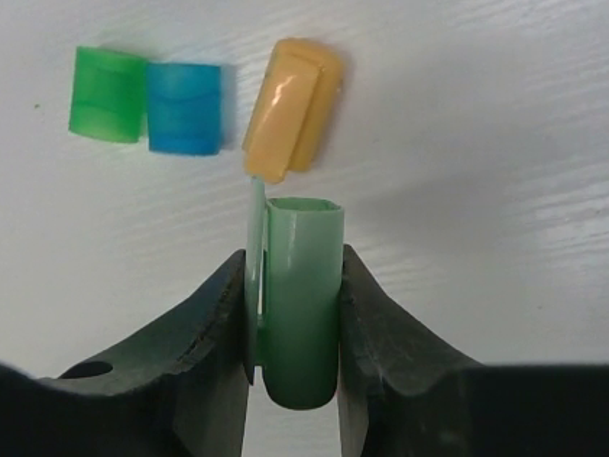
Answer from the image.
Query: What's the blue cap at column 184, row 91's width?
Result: ~2.5 centimetres.
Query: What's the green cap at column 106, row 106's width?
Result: ~2.5 centimetres.
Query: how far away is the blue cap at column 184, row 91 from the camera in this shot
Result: ~19.0 centimetres.
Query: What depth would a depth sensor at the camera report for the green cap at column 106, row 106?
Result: ~19.9 centimetres.
